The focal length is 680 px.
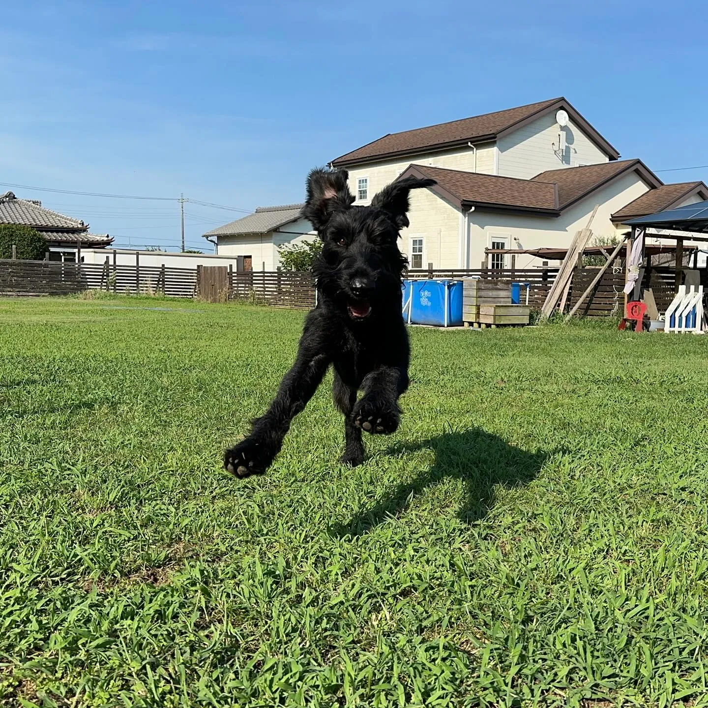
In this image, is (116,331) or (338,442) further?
(116,331)

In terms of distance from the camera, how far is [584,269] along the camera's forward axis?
21.1 metres

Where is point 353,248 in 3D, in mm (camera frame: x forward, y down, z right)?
(3799, -590, -1)

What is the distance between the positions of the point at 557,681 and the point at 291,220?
46337 millimetres

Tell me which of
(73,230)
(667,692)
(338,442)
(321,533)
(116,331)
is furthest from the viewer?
(73,230)

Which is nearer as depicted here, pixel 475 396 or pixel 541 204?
pixel 475 396

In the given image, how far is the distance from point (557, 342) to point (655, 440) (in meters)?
9.56

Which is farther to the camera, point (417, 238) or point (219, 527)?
point (417, 238)

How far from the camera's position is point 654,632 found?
2.41 m

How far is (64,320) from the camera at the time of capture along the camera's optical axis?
18.4 meters

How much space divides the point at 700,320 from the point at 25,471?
57.7 feet

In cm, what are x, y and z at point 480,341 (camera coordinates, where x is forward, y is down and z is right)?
(1448, -27, 269)

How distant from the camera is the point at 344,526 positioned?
3473 millimetres

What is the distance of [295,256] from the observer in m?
34.4

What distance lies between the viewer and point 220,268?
114 ft

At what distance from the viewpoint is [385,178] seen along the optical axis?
121ft

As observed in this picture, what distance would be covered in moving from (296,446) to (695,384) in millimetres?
5640

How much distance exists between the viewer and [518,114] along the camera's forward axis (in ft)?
113

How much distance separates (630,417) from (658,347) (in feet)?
26.9

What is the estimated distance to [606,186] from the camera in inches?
1256

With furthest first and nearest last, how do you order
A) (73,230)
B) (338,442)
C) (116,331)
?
(73,230)
(116,331)
(338,442)

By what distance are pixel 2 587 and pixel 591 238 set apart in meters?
32.3

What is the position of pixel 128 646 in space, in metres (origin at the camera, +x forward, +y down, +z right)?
(2.33, 1.00, -0.77)
